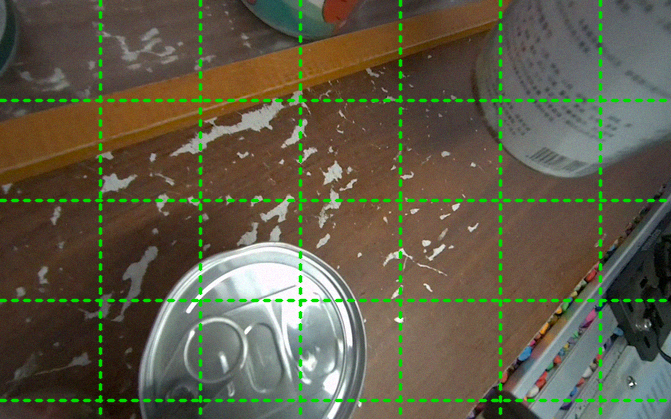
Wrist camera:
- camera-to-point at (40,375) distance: 5.0in
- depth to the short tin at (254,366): 4.0in
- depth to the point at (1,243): 5.1in
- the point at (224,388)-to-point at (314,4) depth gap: 2.8in
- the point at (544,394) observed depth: 9.1in
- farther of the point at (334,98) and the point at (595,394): the point at (595,394)
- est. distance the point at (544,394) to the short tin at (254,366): 9.5in
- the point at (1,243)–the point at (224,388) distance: 4.6in
